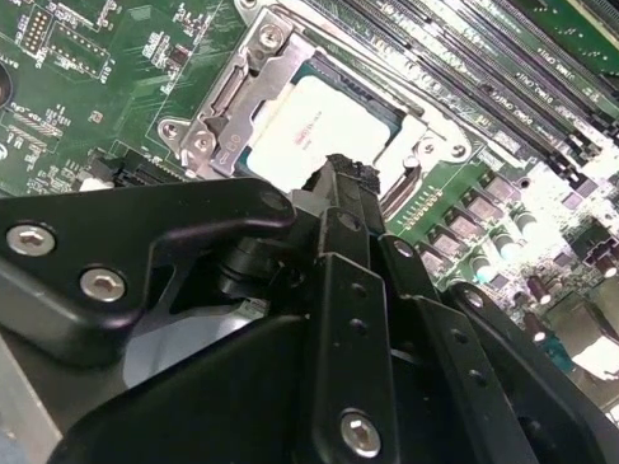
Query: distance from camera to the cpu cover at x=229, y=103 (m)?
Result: From the viewpoint of this photo, the cpu cover at x=229, y=103 is 0.177 meters away.
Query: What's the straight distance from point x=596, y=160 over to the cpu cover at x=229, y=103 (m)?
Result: From point x=596, y=160 to the cpu cover at x=229, y=103 it is 0.131 meters.
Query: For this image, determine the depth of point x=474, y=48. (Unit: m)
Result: Point x=474, y=48 sits 0.170 meters from the camera.
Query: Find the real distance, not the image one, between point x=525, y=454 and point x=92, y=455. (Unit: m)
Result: The distance of point x=525, y=454 from point x=92, y=455 is about 0.058 meters.
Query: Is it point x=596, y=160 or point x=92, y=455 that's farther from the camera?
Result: For point x=596, y=160 versus point x=92, y=455, the deeper object is point x=596, y=160.
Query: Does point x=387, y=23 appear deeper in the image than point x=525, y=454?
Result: yes
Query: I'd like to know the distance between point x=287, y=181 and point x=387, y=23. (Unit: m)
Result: Going straight from point x=287, y=181 to point x=387, y=23 covers 0.066 meters.
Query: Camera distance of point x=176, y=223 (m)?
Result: The picture puts point x=176, y=223 at a depth of 0.089 meters.
